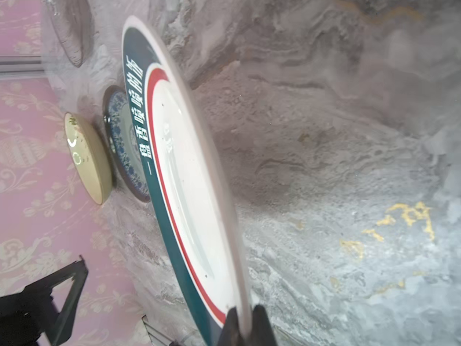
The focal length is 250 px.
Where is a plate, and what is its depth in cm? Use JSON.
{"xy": [116, 109], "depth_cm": 35.6}
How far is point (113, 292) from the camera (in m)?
0.693
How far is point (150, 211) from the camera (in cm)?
41.0
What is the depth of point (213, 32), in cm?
19.0
